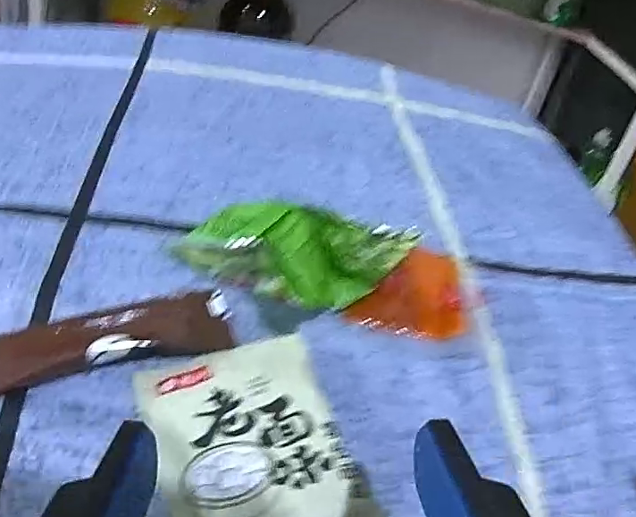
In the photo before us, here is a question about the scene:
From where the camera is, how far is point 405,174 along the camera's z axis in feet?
0.948

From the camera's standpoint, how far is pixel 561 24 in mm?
984

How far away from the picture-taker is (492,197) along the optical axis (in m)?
0.296

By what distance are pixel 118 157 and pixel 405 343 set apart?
155mm

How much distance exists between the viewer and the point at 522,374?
201 millimetres

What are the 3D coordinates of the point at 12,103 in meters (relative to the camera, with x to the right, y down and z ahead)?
(-0.167, -0.088, 0.261)

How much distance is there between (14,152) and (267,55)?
0.193m

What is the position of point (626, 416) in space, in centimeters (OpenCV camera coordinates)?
(13.0, 6.3, 19.7)

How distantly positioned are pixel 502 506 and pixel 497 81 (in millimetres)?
1325

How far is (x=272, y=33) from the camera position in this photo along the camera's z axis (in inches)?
39.87

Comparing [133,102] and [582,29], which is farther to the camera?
[582,29]

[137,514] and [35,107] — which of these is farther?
[35,107]

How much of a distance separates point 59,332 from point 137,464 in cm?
7.8

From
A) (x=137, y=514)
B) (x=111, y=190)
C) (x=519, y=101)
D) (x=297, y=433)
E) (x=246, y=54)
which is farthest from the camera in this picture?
(x=519, y=101)

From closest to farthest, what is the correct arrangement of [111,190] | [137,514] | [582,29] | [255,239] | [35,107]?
[137,514] < [255,239] < [111,190] < [35,107] < [582,29]

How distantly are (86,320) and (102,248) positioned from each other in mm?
42

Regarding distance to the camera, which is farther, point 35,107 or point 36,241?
point 35,107

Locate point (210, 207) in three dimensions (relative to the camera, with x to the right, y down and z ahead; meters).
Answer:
(-0.046, -0.022, 0.231)

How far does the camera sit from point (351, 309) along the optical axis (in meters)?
0.204

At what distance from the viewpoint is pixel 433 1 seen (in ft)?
3.647

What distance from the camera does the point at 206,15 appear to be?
1.032 metres

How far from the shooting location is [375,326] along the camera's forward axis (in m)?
0.202
